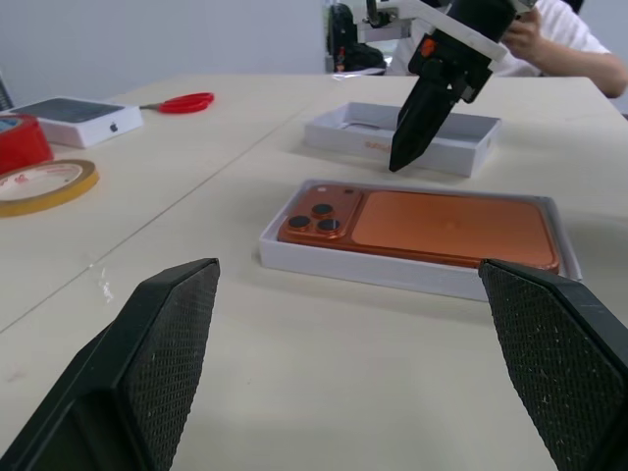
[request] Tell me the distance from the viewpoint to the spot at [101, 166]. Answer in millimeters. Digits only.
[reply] 414
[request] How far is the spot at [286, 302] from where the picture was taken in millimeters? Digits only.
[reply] 213
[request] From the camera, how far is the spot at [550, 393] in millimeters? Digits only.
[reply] 73
